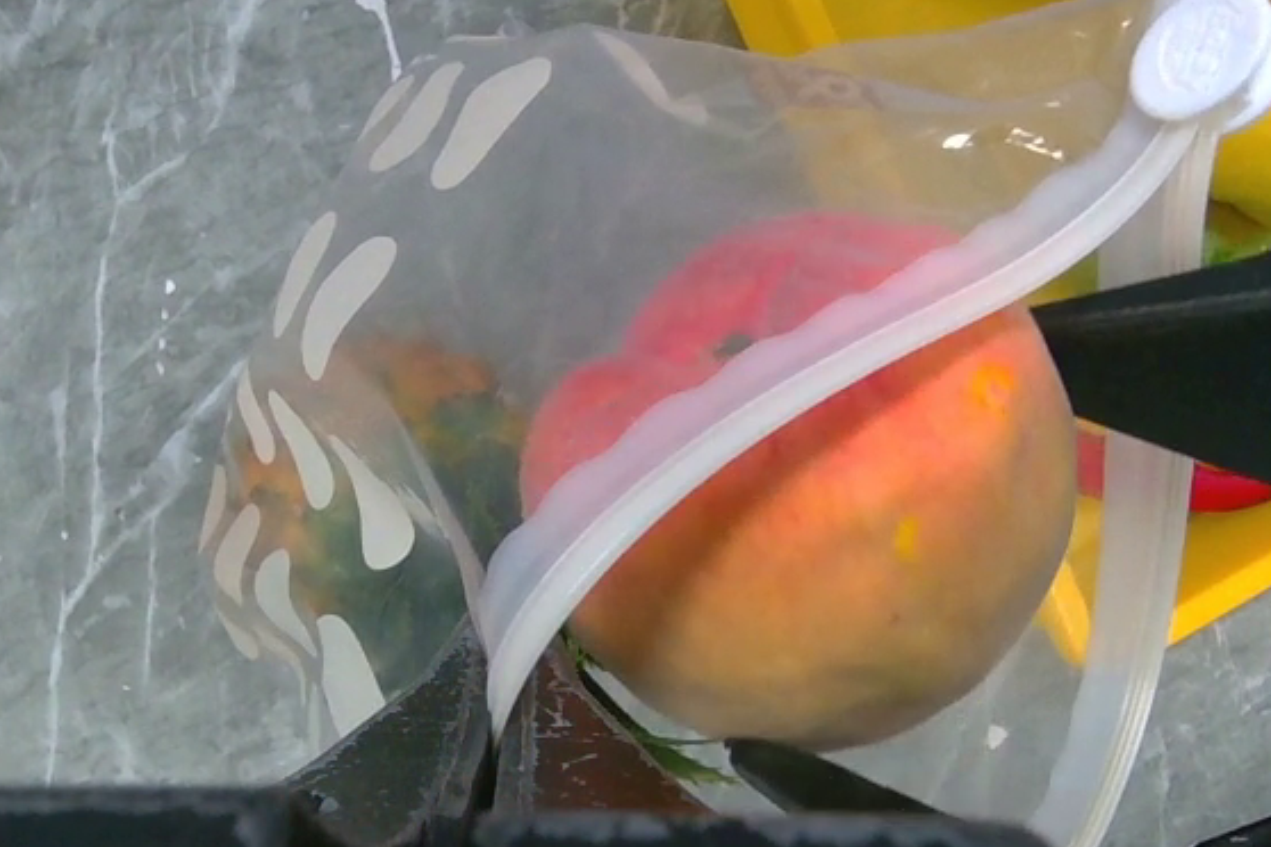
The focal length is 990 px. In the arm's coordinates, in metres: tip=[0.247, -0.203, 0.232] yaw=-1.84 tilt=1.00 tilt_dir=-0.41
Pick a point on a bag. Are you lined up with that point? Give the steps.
Bag: pixel (648, 406)
Where the gripper would land if it went straight down: (408, 606)
Gap right in the picture ≈ 0.009 m
Gap up in the picture ≈ 0.026 m
Picture right, in the arm's axes = (cos(yaw), sin(yaw)) = (cos(-1.84), sin(-1.84)) = (-0.266, -0.964)
Picture up, in the arm's axes = (-sin(yaw), cos(yaw)) = (0.964, -0.266)
Move = gap right * picture right + gap up * picture up = 0.009 * (-0.266, -0.964) + 0.026 * (0.964, -0.266) = (0.023, -0.016) m
Goal = tip + move = (0.247, -0.203) + (0.023, -0.016) = (0.270, -0.219) m
Length of the move = sqrt(0.023^2 + (-0.016)^2) = 0.028 m
Lined up (within 0.02 m)? 0.028 >= 0.02, so no
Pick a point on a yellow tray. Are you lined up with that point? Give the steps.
Yellow tray: pixel (1231, 568)
Where the gripper would land if it went straight down: (408, 606)
Gap right in the picture ≈ 0.298 m
Gap up in the picture ≈ 0.017 m
Picture right, in the arm's axes = (cos(yaw), sin(yaw)) = (cos(-1.84), sin(-1.84)) = (-0.266, -0.964)
Picture up, in the arm's axes = (-sin(yaw), cos(yaw)) = (0.964, -0.266)
Move = gap right * picture right + gap up * picture up = 0.298 * (-0.266, -0.964) + 0.017 * (0.964, -0.266) = (-0.063, -0.292) m
Goal = tip + move = (0.247, -0.203) + (-0.063, -0.292) = (0.184, -0.495) m
Length of the move = sqrt((-0.063)^2 + (-0.292)^2) = 0.299 m
Lined up (within 0.02 m)? 0.299 >= 0.02, so no
